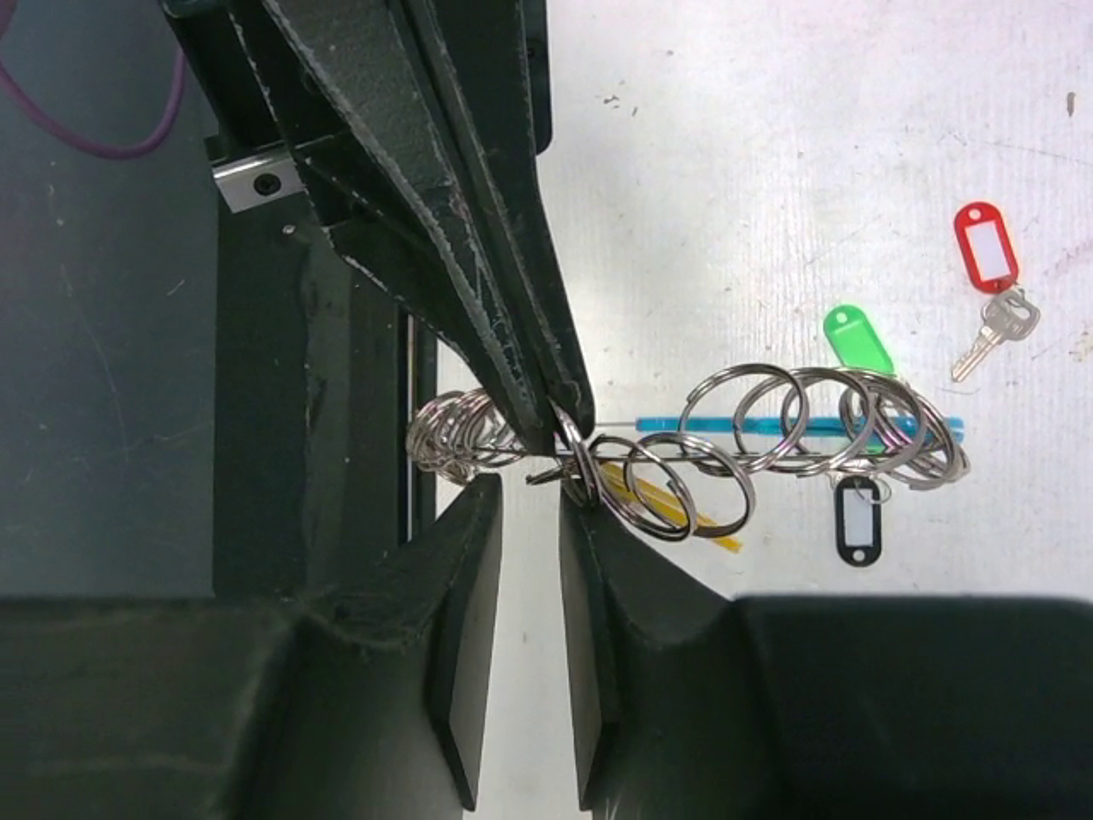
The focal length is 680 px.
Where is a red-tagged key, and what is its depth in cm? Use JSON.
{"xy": [981, 229], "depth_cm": 34.8}
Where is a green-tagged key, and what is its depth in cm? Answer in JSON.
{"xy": [847, 328], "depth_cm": 36.0}
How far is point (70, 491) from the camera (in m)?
0.476
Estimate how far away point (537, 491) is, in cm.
39.8
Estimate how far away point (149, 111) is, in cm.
47.3
